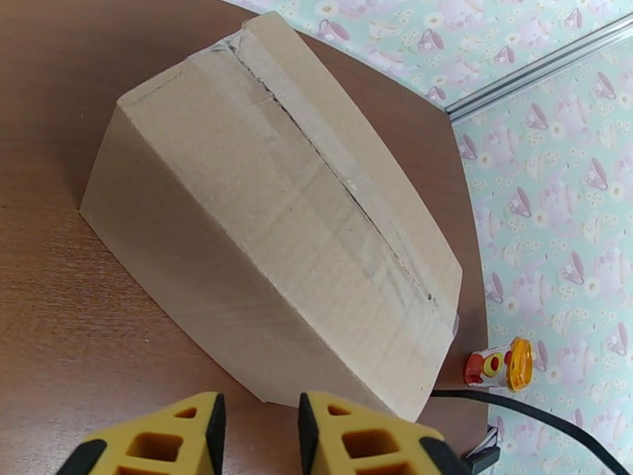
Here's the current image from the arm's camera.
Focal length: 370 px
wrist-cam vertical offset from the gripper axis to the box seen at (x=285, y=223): 0.006 m up.
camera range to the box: 0.166 m.
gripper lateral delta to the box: 0.007 m to the right.
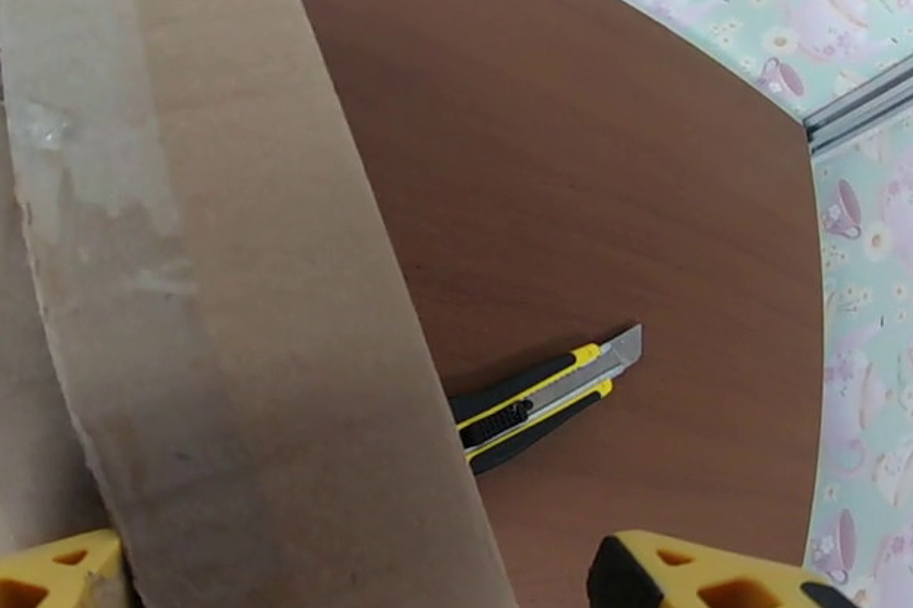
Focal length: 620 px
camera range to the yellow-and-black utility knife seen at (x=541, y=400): 0.295 m.
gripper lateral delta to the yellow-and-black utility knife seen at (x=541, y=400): 0.077 m to the right.
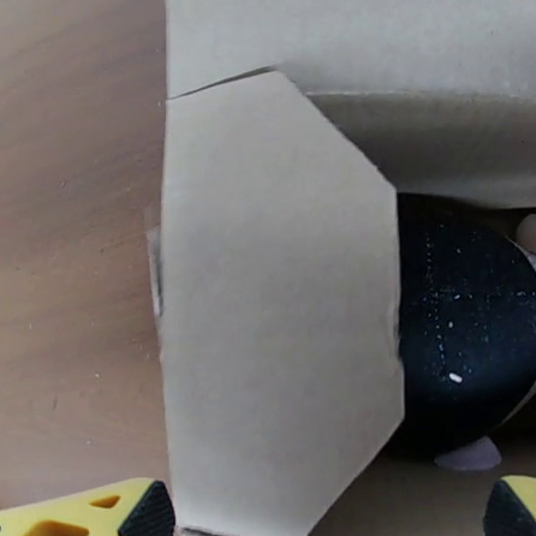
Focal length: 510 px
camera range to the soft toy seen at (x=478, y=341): 0.195 m.
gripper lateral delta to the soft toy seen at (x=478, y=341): 0.057 m to the right.
